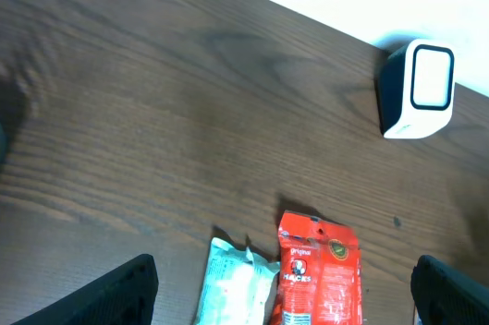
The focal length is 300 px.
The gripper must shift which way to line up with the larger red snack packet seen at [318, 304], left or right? right
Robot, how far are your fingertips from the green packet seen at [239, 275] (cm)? 24.0 centimetres
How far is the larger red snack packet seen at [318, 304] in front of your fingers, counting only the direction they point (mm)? 161 millimetres
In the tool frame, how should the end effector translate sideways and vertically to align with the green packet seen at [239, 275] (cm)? left: 4.5 centimetres, down: 17.2 centimetres
